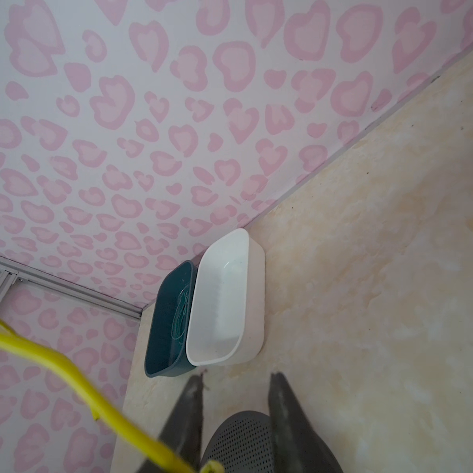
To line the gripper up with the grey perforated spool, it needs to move 0.010 meters to the right.
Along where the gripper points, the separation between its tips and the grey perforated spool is 0.121 meters.
